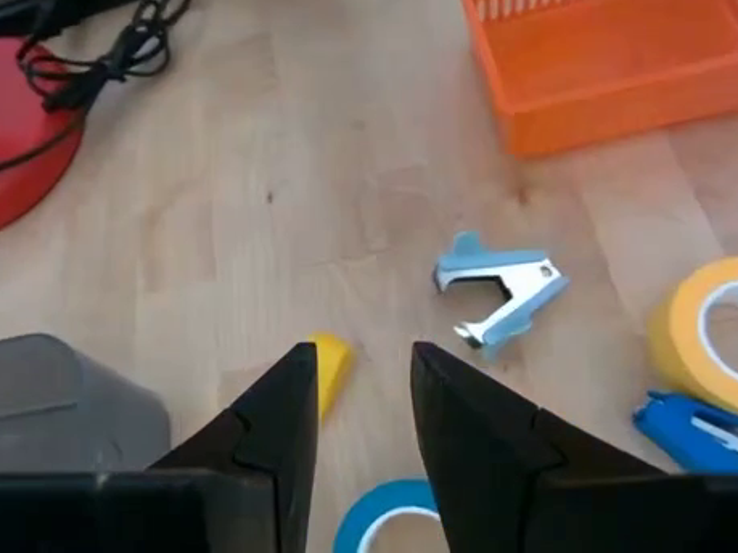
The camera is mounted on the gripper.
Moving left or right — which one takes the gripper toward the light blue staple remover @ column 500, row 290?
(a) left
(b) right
b
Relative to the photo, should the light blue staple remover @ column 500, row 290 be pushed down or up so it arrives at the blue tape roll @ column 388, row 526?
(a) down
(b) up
a
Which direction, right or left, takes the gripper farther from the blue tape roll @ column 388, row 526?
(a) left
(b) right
a
